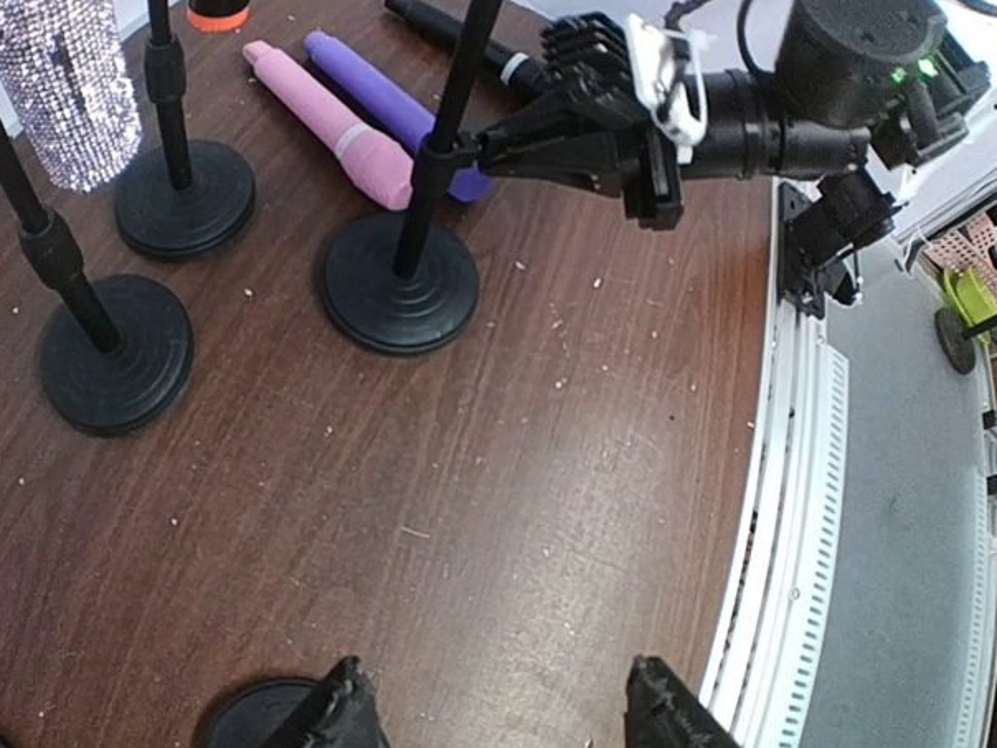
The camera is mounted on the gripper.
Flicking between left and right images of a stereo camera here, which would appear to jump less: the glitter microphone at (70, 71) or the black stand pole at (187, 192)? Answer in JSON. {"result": "the black stand pole"}
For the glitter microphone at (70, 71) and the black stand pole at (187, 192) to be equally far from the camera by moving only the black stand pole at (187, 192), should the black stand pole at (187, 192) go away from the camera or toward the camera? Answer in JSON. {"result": "toward the camera"}
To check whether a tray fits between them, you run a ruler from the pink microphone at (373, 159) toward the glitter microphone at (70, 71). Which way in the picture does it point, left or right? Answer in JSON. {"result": "left"}
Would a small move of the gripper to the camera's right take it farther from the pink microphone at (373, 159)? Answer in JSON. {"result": "yes"}
